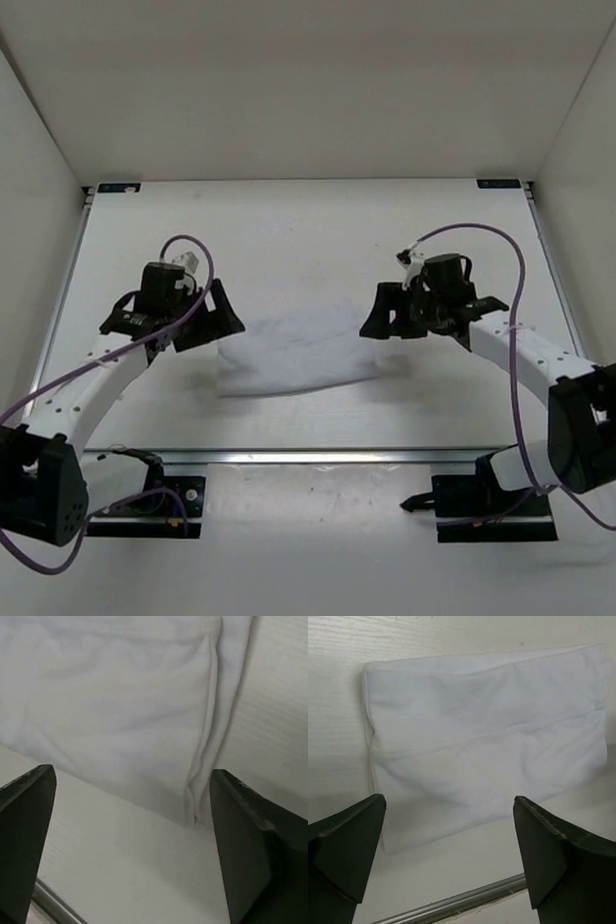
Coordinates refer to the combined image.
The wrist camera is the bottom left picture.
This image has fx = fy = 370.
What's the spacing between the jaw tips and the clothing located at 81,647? ~135 mm
